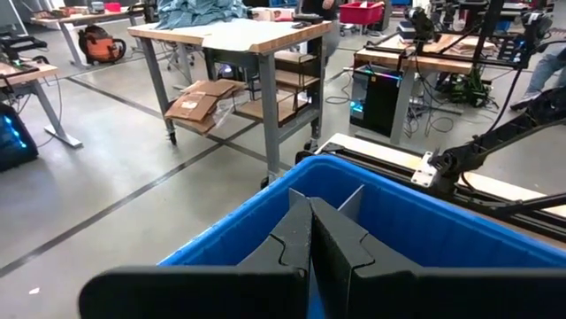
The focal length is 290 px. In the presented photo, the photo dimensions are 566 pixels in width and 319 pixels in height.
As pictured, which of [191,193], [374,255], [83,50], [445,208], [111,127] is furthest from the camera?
[83,50]

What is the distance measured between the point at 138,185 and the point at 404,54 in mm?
2163

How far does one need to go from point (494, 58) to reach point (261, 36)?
1560 millimetres

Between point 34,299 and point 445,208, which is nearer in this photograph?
point 445,208

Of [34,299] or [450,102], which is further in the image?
[450,102]

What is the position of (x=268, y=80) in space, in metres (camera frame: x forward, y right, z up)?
(1.573, -0.090, 0.448)

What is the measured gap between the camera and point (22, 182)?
223.0 cm

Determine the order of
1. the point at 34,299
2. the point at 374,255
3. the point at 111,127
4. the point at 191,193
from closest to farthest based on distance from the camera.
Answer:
the point at 374,255, the point at 34,299, the point at 191,193, the point at 111,127

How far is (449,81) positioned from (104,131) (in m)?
3.603

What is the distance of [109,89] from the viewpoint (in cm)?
392.3

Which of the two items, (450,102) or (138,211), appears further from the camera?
(450,102)

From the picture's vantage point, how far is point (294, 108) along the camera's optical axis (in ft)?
6.561

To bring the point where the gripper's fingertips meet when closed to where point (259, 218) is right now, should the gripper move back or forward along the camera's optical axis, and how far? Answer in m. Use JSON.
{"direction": "forward", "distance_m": 0.365}

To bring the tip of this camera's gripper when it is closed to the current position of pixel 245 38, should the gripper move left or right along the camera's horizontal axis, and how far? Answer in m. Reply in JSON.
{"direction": "left", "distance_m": 0.220}

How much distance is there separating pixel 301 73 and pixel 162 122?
1770 millimetres

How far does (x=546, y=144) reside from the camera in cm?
238.3

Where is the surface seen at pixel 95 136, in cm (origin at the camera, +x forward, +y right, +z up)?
(282.4, -187.8, 25.7)

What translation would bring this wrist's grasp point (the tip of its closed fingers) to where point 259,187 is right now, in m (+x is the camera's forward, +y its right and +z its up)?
(1.974, -0.193, -0.166)

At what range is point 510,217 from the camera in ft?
2.260

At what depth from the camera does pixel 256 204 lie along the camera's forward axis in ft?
1.545

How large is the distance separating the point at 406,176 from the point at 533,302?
2.836 ft

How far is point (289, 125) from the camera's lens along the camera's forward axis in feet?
6.404

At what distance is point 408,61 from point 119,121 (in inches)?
112.76

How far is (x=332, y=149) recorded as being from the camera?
969 mm

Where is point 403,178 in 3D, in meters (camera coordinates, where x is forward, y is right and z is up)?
(0.816, 0.339, -0.047)

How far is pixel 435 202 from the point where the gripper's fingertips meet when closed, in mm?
417

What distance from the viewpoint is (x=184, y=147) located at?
2.574 m
